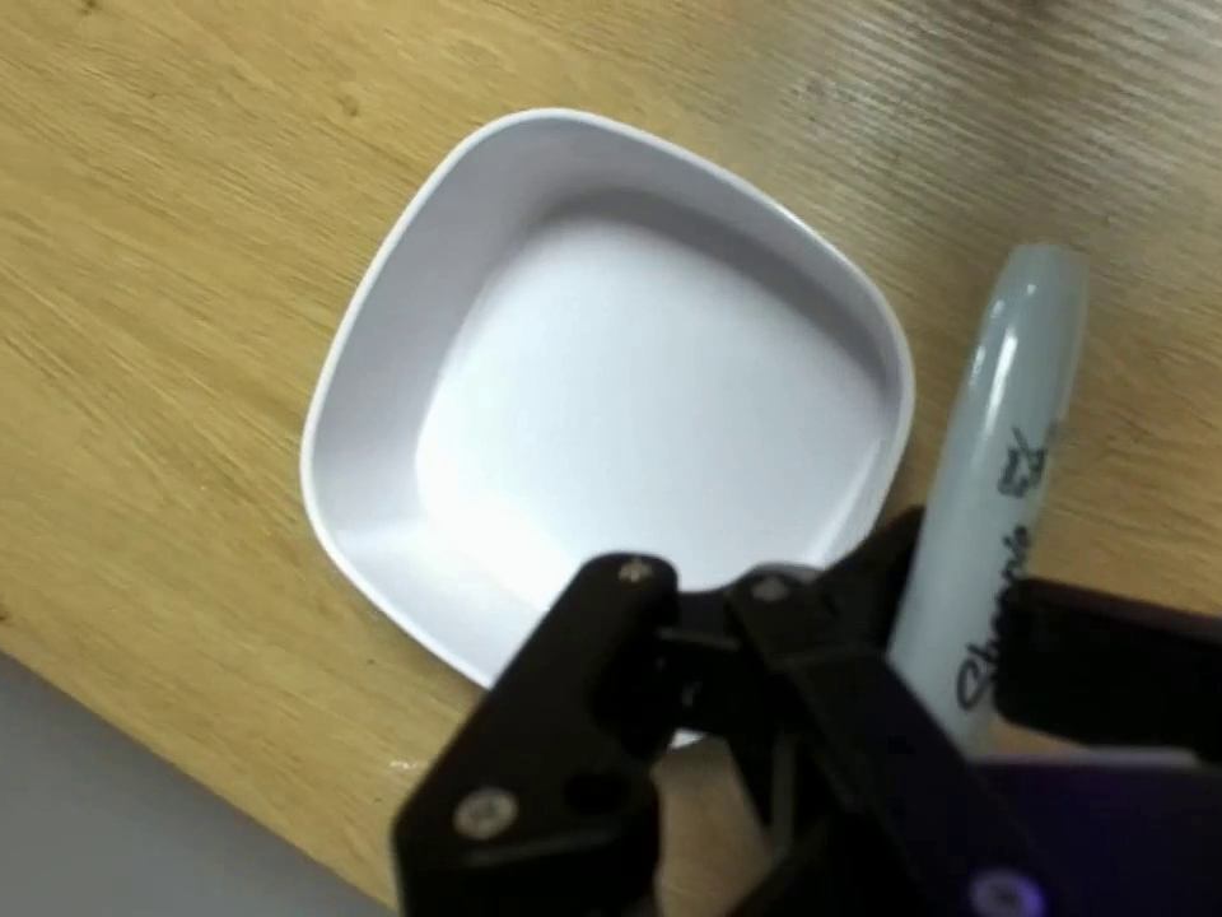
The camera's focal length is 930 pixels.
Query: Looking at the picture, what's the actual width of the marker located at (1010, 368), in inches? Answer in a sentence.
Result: Measured across, the marker located at (1010, 368) comes to 0.6 in.
